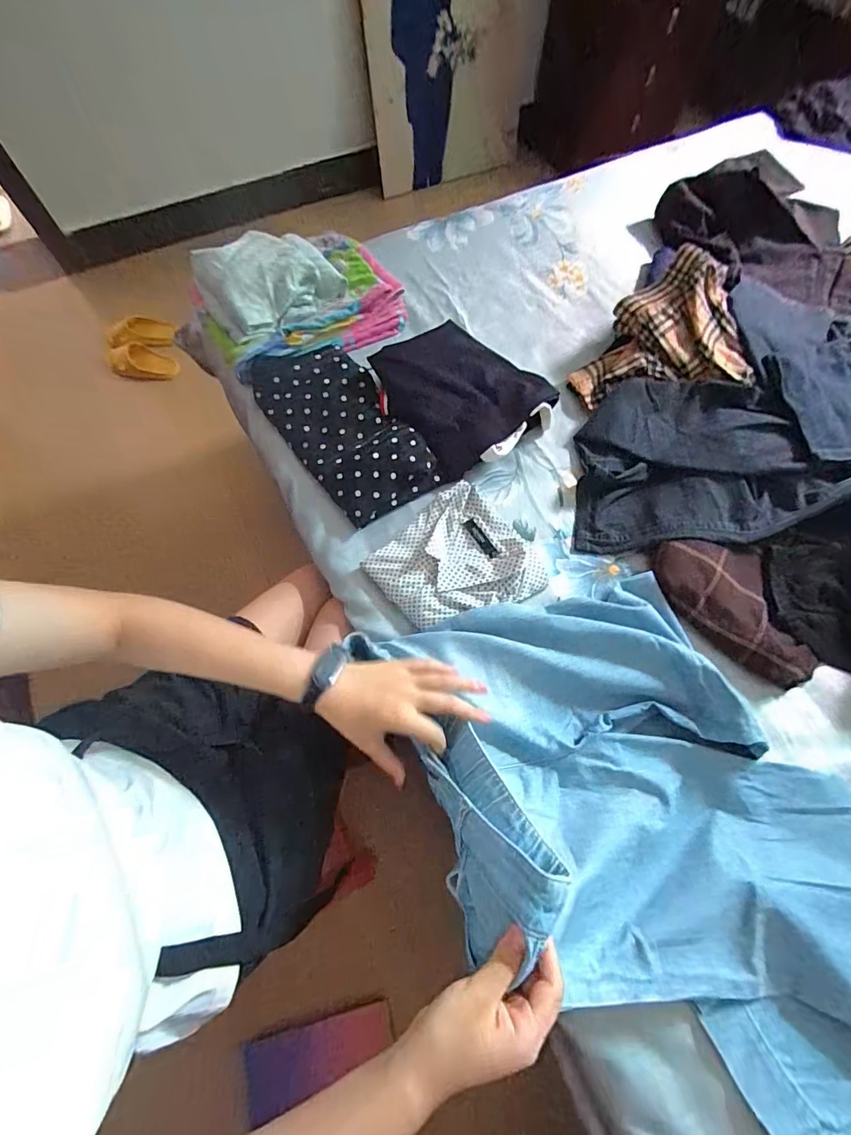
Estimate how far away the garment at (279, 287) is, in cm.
77.3
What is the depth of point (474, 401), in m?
0.693
